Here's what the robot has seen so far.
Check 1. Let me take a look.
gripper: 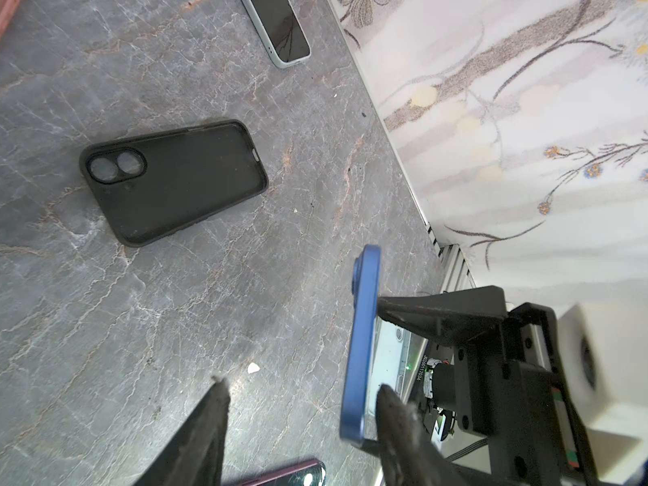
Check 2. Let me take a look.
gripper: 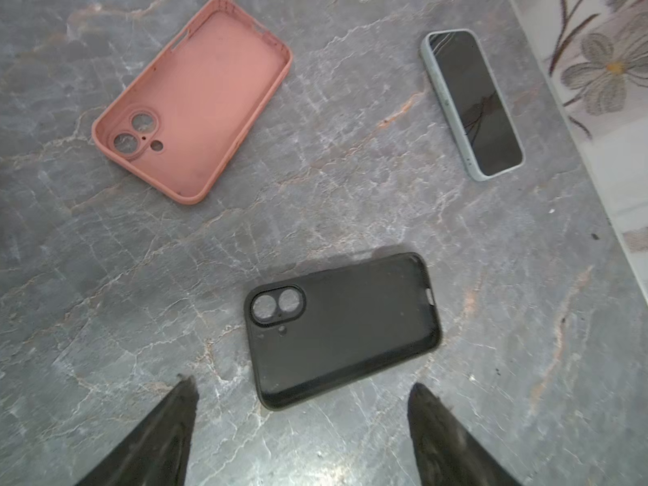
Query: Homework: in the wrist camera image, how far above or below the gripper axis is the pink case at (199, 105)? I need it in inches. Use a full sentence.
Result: From the hand camera's perspective, the pink case at (199, 105) is offset from the gripper centerline by 3in up.
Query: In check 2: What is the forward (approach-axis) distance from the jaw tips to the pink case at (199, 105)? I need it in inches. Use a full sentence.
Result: Only counting the approach direction, the pink case at (199, 105) is forward of the fingertip plane by 6in.
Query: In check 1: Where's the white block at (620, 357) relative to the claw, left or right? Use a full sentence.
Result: Relative to the gripper, the white block at (620, 357) is on the right.
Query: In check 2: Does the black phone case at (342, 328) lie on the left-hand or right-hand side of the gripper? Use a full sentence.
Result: Measured against the claw, the black phone case at (342, 328) lies right.
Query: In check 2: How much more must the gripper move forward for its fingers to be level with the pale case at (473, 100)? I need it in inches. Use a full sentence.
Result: The fingertips would draw even with the pale case at (473, 100) after a forward move of 10in.
